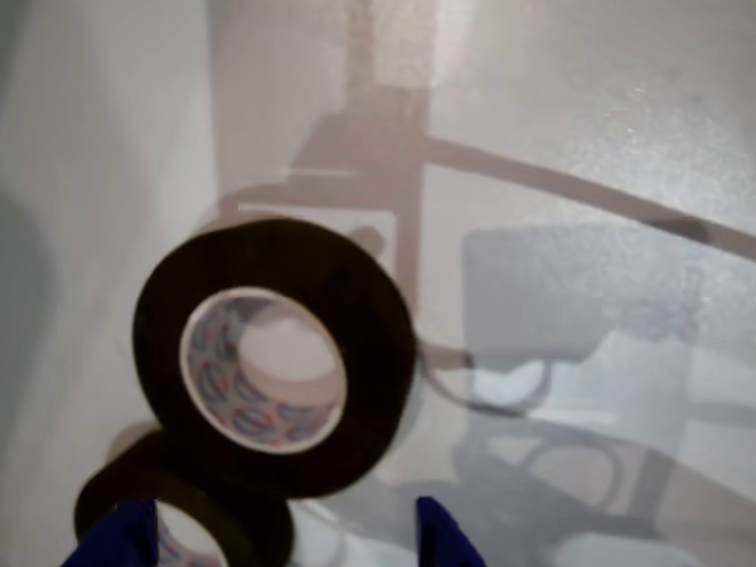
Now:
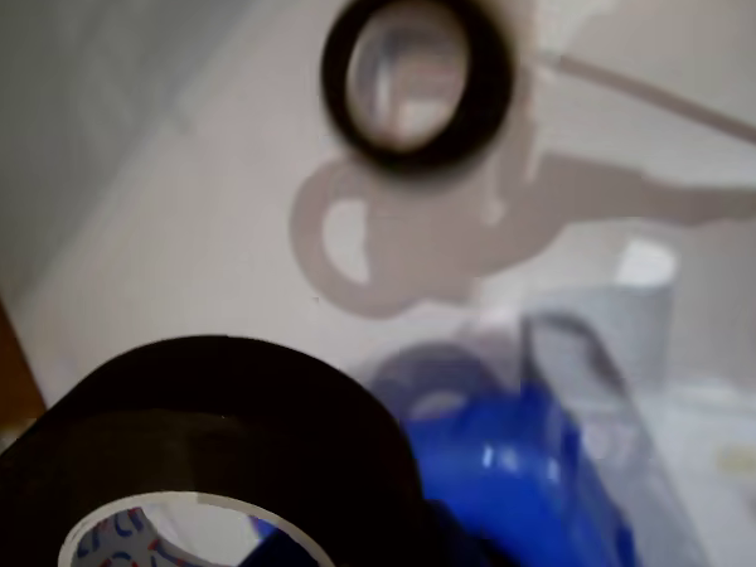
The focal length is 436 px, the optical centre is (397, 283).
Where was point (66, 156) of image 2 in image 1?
out of view
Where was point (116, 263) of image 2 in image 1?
out of view
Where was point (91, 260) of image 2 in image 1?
out of view
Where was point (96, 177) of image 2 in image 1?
out of view
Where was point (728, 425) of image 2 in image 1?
out of view
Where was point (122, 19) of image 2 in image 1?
out of view
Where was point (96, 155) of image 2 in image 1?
out of view
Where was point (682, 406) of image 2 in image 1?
out of view
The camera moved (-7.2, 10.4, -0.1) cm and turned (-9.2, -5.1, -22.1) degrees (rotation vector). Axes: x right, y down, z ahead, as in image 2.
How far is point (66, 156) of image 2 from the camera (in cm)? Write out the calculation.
In image 1: out of view, so can't triangulate
Depth by eye ≈ 28.1 cm
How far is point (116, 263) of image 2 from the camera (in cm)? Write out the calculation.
In image 1: out of view, so can't triangulate
Depth by eye ≈ 28.8 cm
